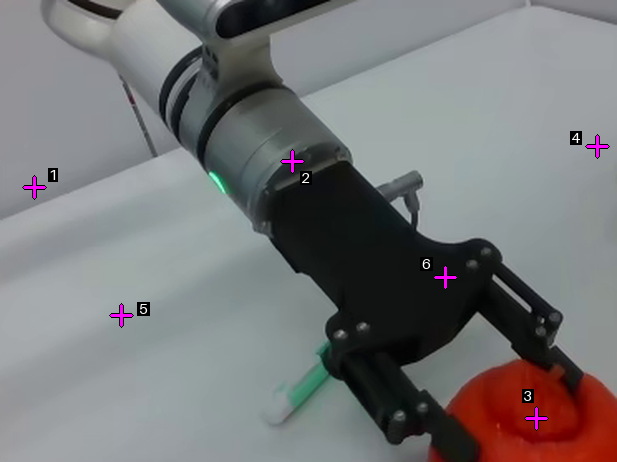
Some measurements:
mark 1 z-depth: 36 in.
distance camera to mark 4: 27 in.
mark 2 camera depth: 17 in.
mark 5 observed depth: 27 in.
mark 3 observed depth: 15 in.
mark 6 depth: 16 in.
